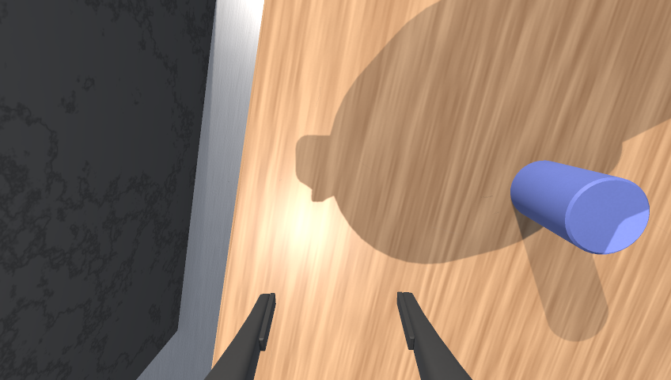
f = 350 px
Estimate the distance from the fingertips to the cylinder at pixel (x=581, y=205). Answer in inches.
About 3.8 in.
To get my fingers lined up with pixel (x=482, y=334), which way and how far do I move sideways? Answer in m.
Right by 0.082 m.
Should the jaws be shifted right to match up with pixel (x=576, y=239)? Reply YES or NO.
YES.
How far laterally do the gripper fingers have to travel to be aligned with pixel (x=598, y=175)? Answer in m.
Right by 0.099 m.
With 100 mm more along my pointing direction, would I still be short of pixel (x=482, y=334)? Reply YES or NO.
NO.
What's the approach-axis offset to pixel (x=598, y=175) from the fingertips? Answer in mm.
About 20 mm.
